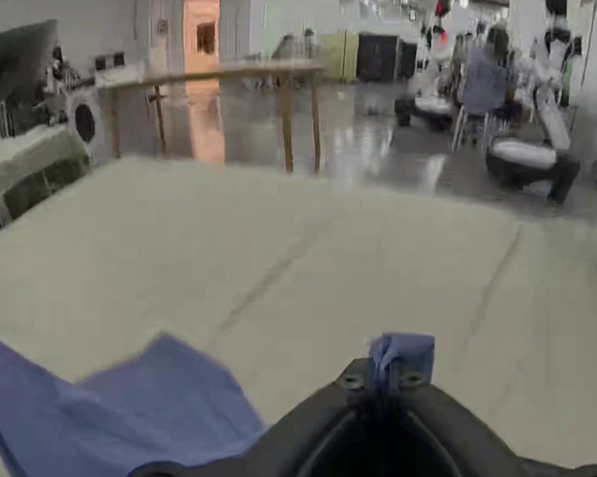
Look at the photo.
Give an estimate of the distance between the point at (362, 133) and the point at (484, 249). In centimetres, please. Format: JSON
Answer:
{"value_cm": 279.9}
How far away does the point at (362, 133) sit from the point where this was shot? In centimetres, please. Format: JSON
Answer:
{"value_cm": 312.2}
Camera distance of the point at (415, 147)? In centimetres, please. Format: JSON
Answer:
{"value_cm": 269.3}
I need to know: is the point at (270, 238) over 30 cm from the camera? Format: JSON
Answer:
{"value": true}
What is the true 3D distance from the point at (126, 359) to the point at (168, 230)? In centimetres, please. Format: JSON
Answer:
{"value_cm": 36.2}
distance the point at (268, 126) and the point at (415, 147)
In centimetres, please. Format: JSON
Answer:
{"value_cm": 183.7}
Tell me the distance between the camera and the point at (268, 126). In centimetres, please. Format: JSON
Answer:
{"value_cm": 367.8}
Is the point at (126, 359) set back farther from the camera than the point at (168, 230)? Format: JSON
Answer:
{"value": false}
